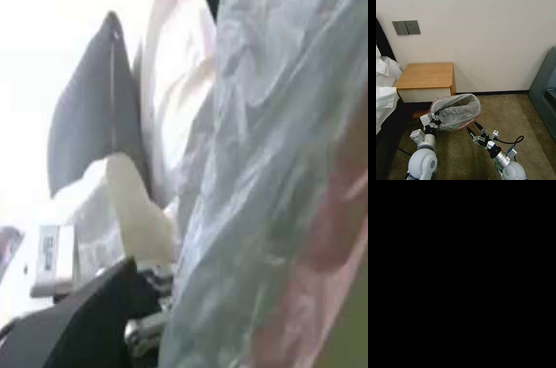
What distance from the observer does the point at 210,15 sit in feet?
3.018

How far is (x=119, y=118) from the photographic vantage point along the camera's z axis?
0.914 meters

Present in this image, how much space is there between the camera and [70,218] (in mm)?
543

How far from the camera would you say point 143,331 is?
10.08 inches

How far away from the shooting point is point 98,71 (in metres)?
0.938

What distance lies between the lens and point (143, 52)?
3.170ft

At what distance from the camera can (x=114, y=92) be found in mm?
920

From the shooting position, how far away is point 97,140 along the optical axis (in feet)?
2.939
